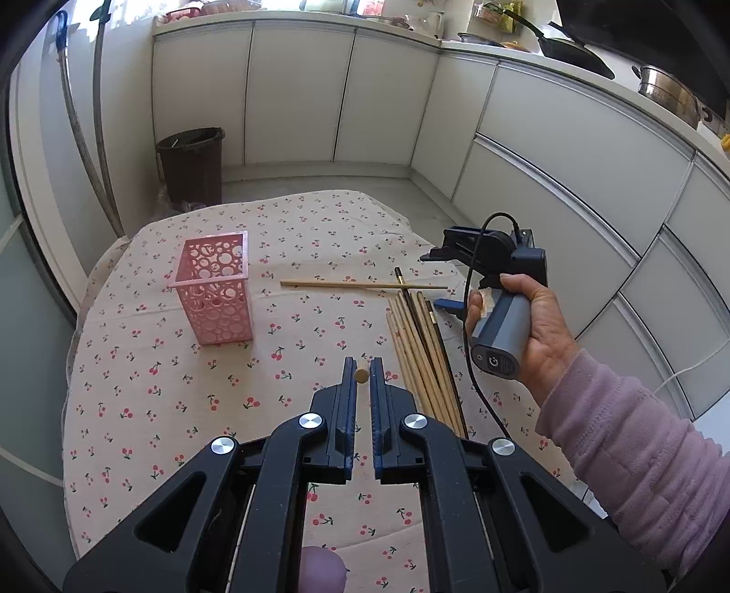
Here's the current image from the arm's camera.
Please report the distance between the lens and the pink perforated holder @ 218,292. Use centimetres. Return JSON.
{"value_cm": 23.6}
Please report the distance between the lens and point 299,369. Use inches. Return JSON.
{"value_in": 11.5}
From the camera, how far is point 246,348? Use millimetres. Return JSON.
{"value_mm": 295}
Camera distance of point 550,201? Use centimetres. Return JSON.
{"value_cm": 65.7}
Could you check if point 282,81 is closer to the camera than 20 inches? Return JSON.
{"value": false}
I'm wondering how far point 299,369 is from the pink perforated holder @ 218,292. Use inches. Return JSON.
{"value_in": 4.7}
